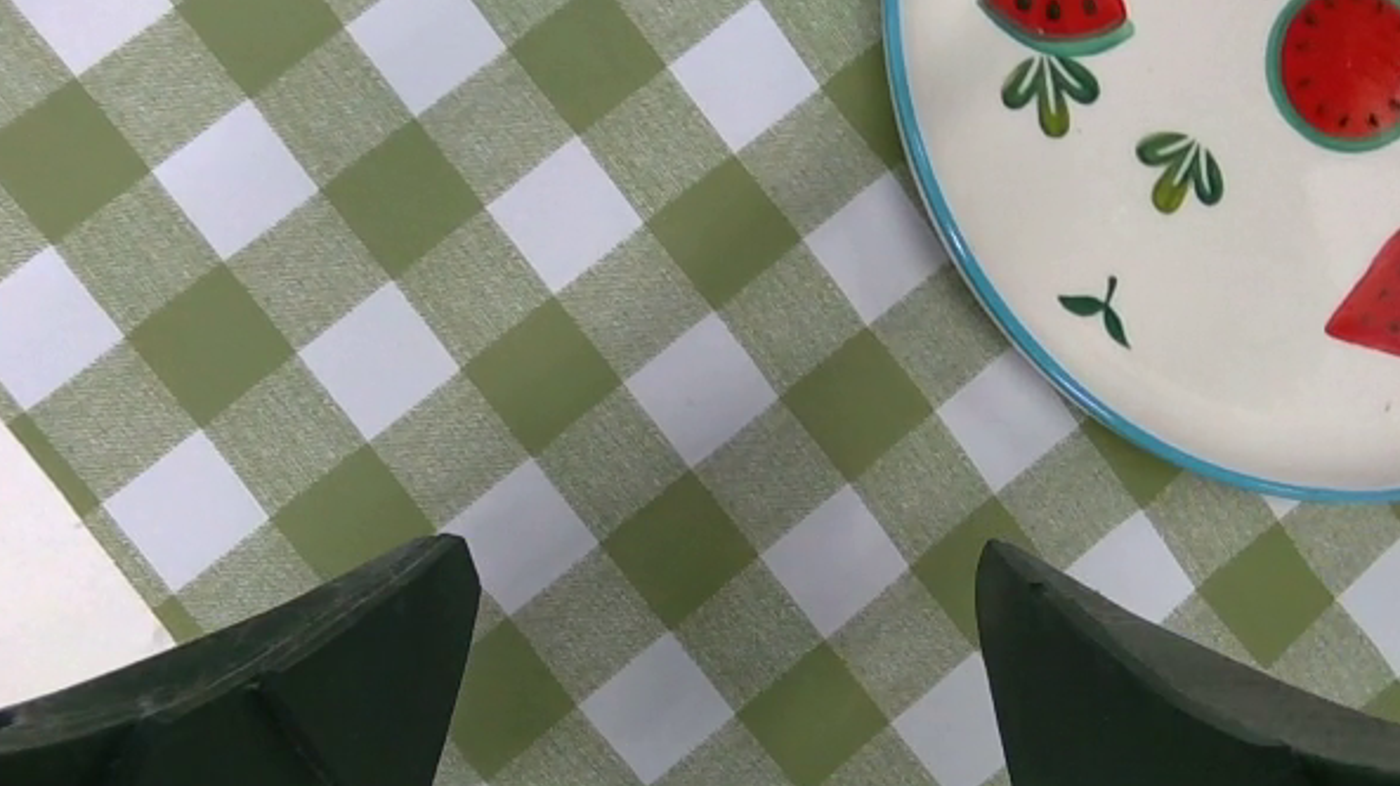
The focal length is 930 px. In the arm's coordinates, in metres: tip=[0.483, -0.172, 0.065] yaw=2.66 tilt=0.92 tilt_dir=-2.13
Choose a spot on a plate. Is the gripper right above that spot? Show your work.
Plate: pixel (1214, 161)
Where the gripper would land: (709, 533)
Error right in the image ~ 0.112 m
Error up in the image ~ 0.083 m
Image right, in the arm's axes = (cos(yaw), sin(yaw)) = (cos(2.66), sin(2.66)) = (-0.886, 0.463)
Image up, in the arm's axes = (-sin(yaw), cos(yaw)) = (-0.463, -0.886)
Move = error right * image right + error up * image up = 0.112 * (-0.886, 0.463) + 0.083 * (-0.463, -0.886) = (-0.138, -0.022) m
Goal = tip + move = (0.483, -0.172) + (-0.138, -0.022) = (0.345, -0.194) m
Length of the move = sqrt((-0.138)**2 + (-0.022)**2) = 0.140 m
Lined up (within 0.02 m)? 0.140 >= 0.02, so no
